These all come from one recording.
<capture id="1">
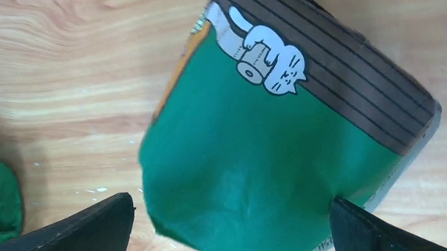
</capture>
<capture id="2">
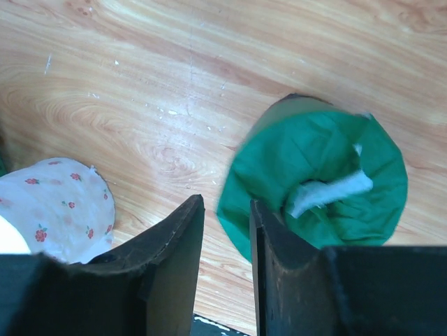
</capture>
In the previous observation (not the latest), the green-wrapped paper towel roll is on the right.
